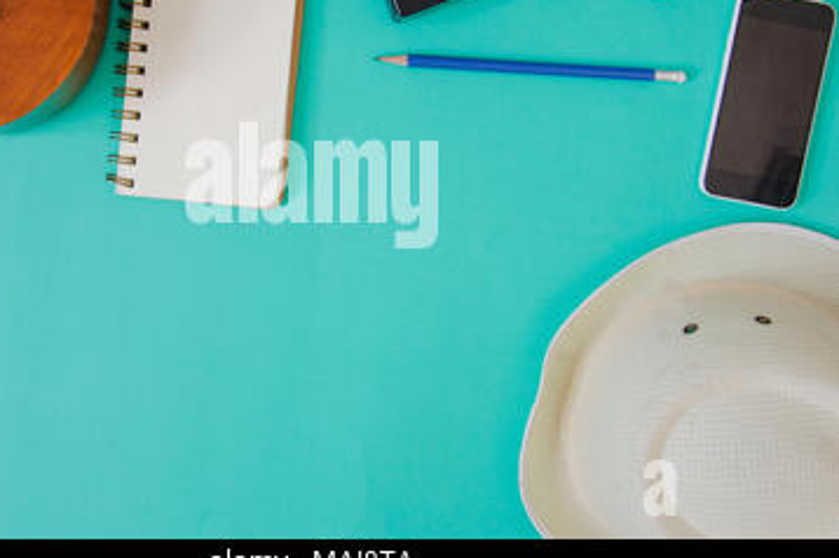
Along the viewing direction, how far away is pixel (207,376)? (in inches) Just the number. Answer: 24.8
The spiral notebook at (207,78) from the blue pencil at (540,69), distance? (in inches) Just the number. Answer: 8.0
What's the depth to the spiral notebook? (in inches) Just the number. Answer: 23.9
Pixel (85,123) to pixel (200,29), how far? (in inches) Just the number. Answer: 3.6
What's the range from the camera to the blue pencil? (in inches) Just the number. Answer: 24.2
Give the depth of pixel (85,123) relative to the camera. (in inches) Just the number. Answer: 24.2
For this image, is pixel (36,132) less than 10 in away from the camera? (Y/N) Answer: N
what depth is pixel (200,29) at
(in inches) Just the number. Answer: 23.9
